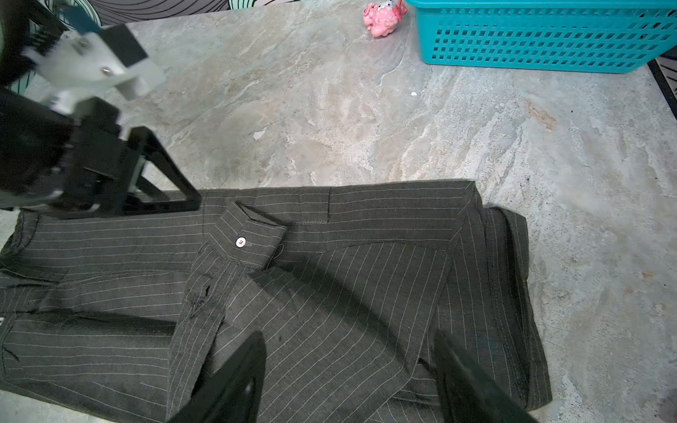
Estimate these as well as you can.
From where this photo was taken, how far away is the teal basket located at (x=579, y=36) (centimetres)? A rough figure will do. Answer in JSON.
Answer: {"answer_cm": 28}
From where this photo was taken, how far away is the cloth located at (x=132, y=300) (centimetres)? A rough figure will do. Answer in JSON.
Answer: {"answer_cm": 30}
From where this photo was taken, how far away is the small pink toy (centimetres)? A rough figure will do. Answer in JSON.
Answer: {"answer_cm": 38}
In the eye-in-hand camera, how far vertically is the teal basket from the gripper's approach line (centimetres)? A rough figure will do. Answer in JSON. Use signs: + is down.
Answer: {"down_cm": -13}
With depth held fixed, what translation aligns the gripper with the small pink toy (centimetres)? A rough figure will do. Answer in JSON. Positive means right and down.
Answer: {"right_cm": 6, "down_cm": -17}
